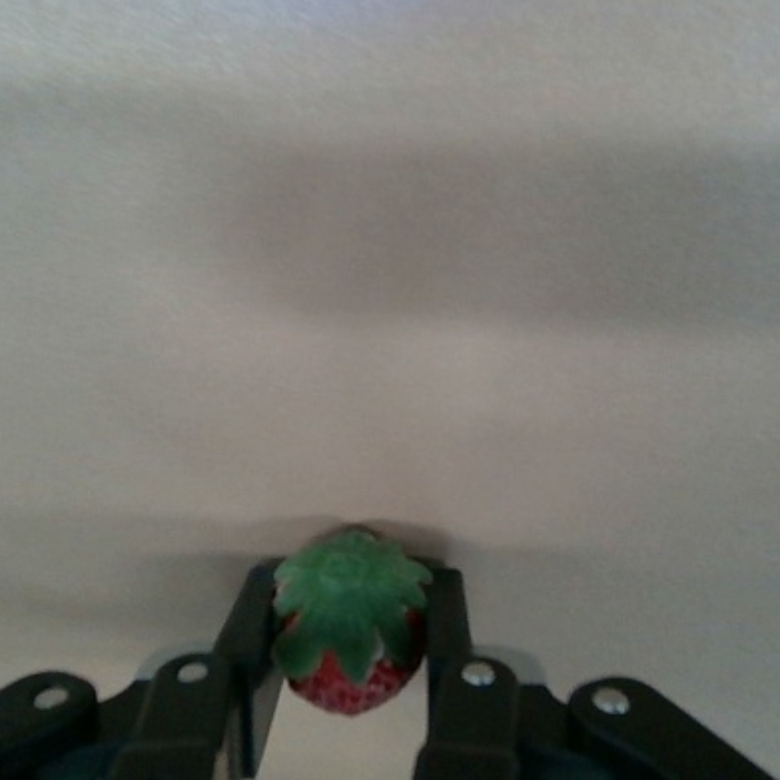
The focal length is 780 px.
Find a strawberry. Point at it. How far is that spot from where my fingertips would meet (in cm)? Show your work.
Where the fingertips would meet: at (359, 615), depth: about 16.4 cm
Strawberry: at (346, 627), depth: about 13.6 cm
Forward = object depth - fingertip depth = 13.6 - 16.4 = -2.8 cm
Right of the fingertips: about -0.1 cm
Down from the fingertips: about -0.8 cm
Distance = sqrt(forward^2 + right^2 + down^2) = sqrt((-2.8)^2 + (-0.1)^2 + (-0.8)^2) = 2.9 cm
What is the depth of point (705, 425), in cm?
14.9
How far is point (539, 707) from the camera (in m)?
0.117
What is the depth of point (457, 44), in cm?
12.8
